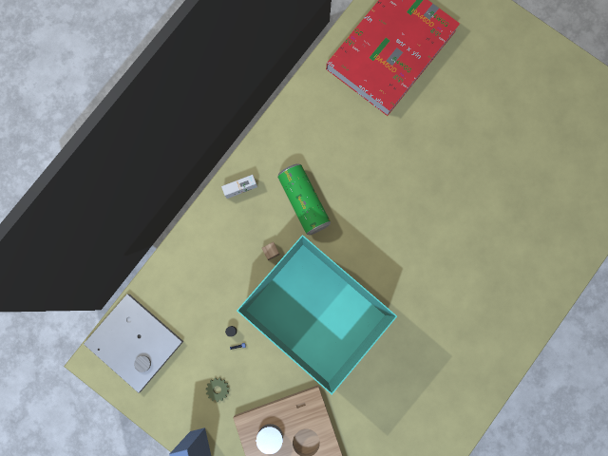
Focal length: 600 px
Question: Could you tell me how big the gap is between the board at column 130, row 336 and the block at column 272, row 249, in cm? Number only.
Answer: 22.5

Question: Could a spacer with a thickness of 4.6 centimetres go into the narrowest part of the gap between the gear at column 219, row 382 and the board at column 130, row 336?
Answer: Yep.

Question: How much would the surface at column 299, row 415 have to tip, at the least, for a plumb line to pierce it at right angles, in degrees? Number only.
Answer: 0

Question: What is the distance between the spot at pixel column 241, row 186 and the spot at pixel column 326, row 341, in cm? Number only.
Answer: 34.1

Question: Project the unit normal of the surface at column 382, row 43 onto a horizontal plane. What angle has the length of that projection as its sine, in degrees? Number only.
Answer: 0

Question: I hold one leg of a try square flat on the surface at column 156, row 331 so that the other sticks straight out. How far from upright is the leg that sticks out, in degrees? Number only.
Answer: 0

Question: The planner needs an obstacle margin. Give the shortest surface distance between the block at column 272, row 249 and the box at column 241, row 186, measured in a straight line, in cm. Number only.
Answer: 11.7

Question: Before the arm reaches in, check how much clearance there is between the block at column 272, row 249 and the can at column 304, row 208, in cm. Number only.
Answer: 6.3

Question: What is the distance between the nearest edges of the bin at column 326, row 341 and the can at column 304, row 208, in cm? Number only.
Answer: 1.7

